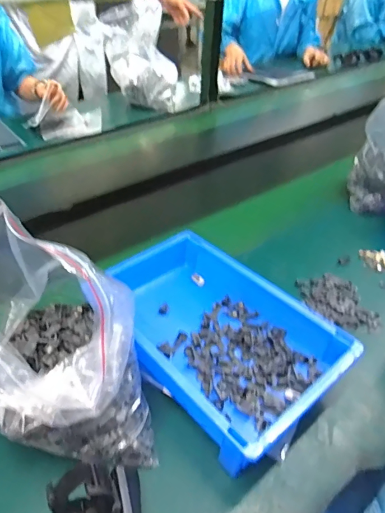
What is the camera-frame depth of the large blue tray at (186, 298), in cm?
55.2
